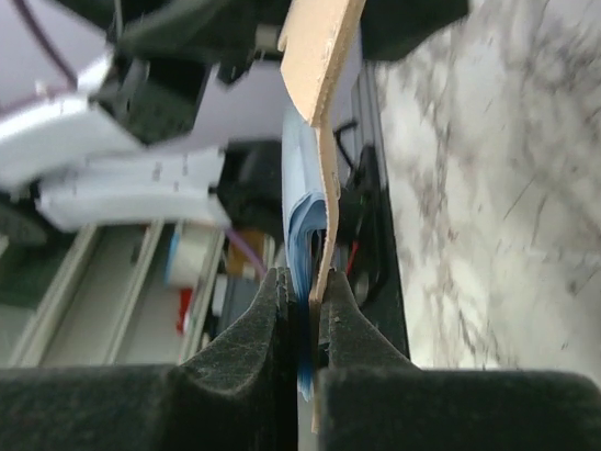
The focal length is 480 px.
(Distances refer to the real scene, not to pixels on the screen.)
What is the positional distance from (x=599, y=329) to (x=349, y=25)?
157 millimetres

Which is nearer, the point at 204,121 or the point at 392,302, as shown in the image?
the point at 392,302

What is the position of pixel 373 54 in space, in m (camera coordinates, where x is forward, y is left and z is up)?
(0.239, -0.037, 0.087)

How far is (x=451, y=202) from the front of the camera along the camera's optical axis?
32.3 centimetres

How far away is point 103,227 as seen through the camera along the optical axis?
8.795 feet

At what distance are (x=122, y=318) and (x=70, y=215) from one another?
71.02 inches

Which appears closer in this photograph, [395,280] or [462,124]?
[462,124]

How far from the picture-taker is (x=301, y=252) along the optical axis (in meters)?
0.123

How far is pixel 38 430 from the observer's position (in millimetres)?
32

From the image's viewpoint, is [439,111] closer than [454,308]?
No

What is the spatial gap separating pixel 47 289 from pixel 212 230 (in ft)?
2.781

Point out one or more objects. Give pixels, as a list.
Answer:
- pale blue credit card (298, 224)

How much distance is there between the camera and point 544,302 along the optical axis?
0.693ft

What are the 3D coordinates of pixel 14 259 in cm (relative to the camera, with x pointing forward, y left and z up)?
(228.7, 132.5, -15.7)

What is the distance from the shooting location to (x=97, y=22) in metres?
0.305

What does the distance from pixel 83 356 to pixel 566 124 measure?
240.1 cm

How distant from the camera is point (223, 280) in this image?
248.1cm

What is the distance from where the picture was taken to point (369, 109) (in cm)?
59.2
